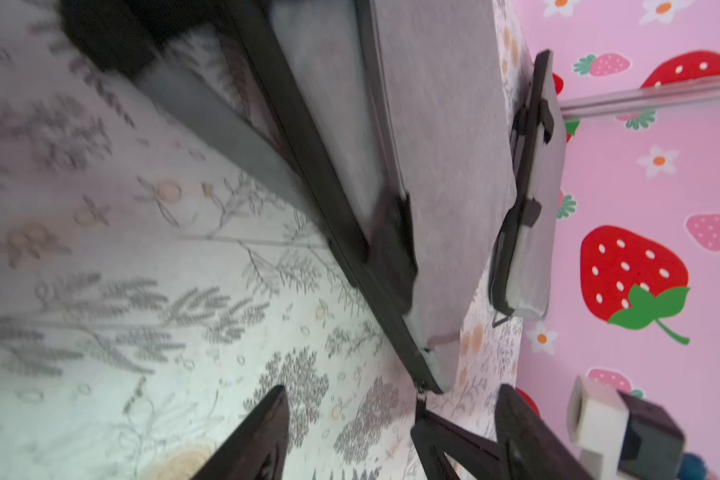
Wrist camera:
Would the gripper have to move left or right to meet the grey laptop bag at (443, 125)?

Right.

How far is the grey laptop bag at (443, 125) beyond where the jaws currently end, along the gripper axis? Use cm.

16.9 cm.

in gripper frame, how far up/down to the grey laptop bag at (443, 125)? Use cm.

4.4 cm up.

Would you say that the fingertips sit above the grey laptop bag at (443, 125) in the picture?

No.

